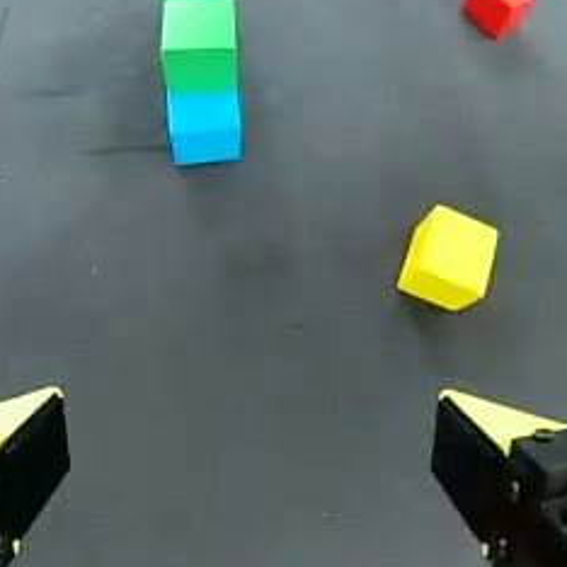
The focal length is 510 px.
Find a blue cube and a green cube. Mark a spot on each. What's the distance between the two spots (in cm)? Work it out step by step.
Blue cube: at (202, 117), depth ≈ 21.3 cm
Green cube: at (195, 25), depth ≈ 19.6 cm
Offset across the image ≈ 3.6 cm
Depth offset = 21.3 − 19.6 = 1.7 cm
Total distance = √(offset across the image² + depth offset²) = √(3.6² + 1.7²) = 4.0 cm
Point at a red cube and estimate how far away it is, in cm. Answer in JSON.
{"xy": [497, 6], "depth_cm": 25.8}
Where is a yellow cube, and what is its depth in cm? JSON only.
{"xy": [449, 262], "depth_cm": 19.2}
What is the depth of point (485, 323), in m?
0.211
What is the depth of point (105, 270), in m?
0.218
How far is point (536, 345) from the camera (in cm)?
20.6
